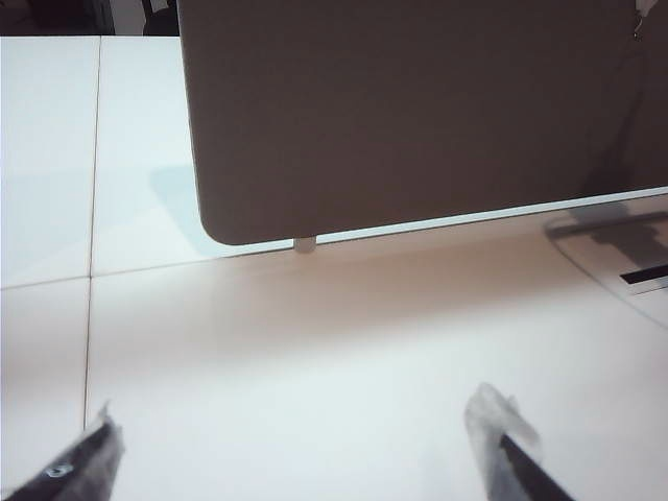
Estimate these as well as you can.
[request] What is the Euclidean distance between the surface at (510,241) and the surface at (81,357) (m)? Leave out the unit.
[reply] 0.439
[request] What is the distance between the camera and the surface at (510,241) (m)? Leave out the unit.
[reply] 0.541
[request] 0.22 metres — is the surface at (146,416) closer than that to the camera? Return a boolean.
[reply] False
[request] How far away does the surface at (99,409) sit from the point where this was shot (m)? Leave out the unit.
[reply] 0.333
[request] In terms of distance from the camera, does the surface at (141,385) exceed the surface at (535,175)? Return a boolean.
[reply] False
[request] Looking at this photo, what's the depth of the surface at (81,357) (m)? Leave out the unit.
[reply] 0.364
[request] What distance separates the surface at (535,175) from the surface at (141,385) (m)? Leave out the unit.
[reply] 0.440
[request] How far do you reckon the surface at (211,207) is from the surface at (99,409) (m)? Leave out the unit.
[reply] 0.177
